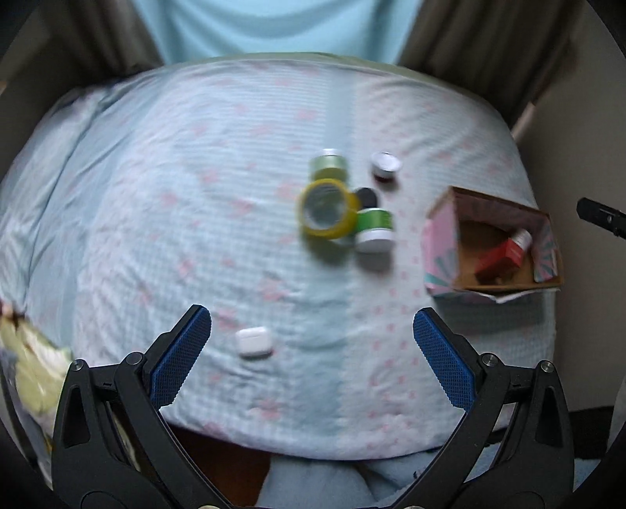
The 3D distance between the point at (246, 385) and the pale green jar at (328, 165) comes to 389 mm.
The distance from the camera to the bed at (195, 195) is 430 mm.
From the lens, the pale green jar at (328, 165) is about 404 mm away.
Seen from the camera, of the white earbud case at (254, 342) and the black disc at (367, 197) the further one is the black disc.
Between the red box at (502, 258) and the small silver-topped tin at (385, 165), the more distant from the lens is the small silver-topped tin.
